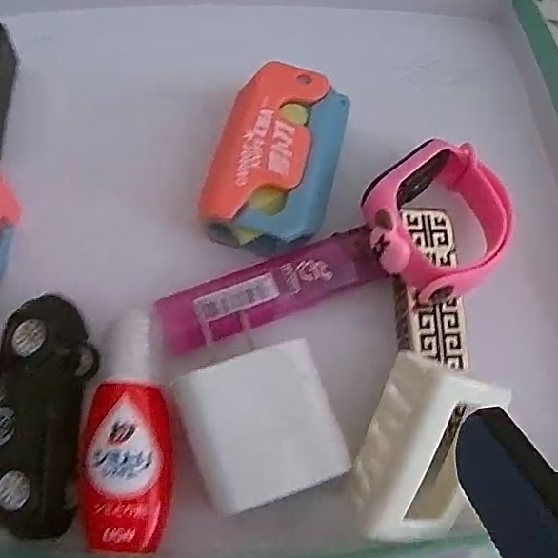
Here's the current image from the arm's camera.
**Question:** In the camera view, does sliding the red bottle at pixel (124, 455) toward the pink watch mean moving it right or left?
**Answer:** right

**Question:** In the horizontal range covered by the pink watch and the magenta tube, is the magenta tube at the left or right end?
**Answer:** left

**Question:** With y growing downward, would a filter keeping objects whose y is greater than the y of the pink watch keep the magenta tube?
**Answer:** yes

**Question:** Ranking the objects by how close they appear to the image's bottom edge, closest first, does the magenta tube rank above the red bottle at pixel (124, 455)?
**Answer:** no

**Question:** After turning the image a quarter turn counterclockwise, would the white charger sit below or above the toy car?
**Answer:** above

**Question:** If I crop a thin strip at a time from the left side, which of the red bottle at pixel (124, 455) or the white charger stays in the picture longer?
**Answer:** the white charger

